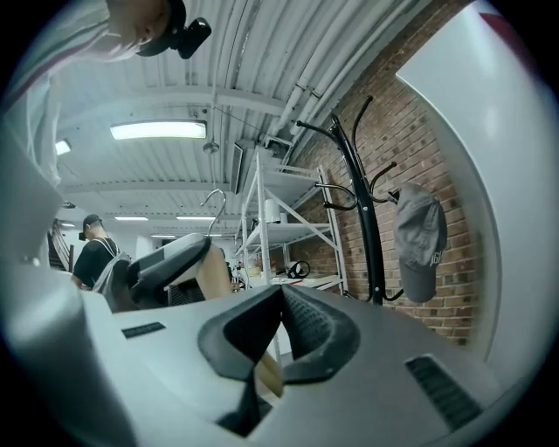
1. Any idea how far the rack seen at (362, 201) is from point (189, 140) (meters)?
2.216 meters
